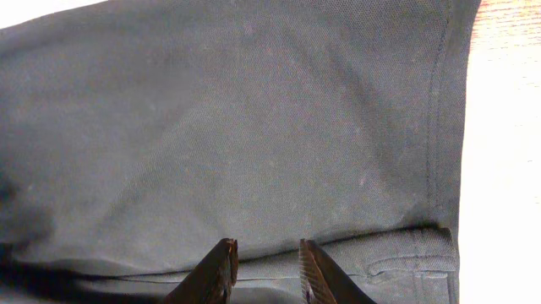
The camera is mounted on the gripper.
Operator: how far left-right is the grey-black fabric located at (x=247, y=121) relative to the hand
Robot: left: 0.015 m
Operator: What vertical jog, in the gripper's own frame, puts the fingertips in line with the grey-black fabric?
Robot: up: 0.012 m
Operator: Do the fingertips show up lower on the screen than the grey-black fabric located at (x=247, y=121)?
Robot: yes
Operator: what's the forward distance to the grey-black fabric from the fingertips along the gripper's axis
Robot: 0.107 m
